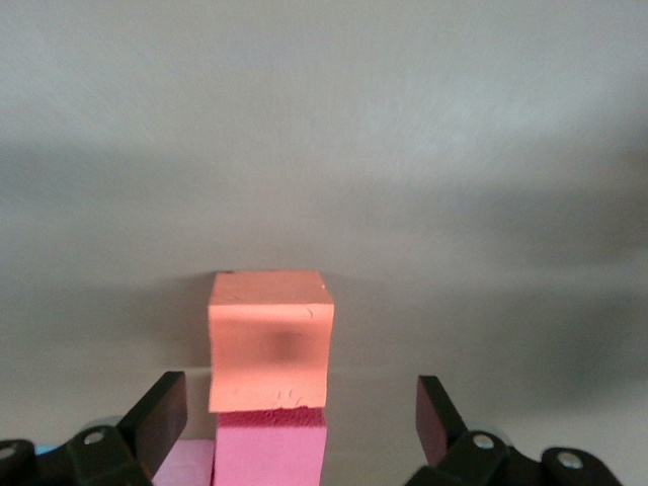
Query: Can you tell me the distance from the gripper's fingers to the orange block at 270,338? Roughly is fine.
Result: 4 centimeters
Query: What forward advance puts the fingertips level with the pink block at 270,451? Roughly is fine.
Result: 5 centimeters
Query: Sideways move to line up with the pink block at 270,451, please. Roughly is fine.
Result: left 2 centimeters
